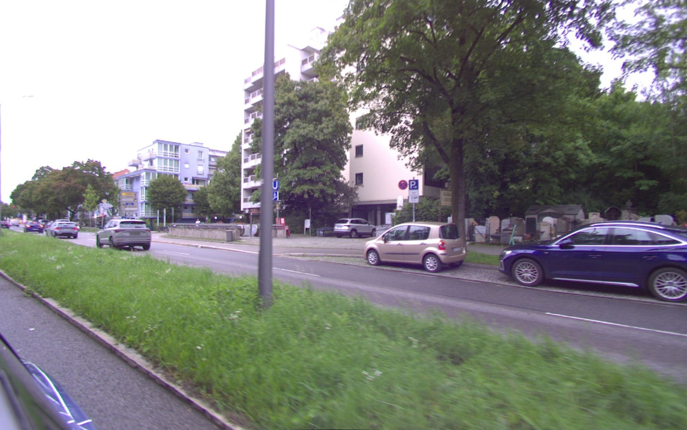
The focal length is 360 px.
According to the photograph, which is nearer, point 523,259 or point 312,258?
point 523,259

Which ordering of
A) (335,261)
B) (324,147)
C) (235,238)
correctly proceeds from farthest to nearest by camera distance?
(324,147) → (235,238) → (335,261)

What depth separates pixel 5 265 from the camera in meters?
9.81

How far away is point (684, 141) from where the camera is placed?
71.1ft

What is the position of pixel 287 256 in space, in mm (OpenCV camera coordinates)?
(-2223, 1795, 15603)

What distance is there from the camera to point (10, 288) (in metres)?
7.36

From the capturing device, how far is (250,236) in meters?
27.3

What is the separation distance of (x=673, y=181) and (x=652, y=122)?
13.0 feet

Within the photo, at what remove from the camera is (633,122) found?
849 inches

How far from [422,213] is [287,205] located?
16965mm

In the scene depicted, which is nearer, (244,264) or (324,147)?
(244,264)

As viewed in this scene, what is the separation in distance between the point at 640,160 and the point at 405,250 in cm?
2201

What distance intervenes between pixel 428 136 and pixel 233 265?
9.13 metres

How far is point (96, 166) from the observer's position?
67.5 meters

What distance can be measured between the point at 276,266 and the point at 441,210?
14.0 m

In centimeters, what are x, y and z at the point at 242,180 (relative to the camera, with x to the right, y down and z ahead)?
(-1400, -471, 5204)

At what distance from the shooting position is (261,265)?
11860 mm

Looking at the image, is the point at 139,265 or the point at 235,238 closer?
the point at 139,265

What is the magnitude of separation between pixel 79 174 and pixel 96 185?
4339 mm

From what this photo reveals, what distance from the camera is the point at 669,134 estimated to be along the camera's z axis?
67.9 feet

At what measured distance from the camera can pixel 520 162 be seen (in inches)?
926

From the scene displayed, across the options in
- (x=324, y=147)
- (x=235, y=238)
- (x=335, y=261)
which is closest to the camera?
(x=335, y=261)

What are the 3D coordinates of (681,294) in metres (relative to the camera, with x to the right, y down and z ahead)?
(7.04, 1.59, 7.32)
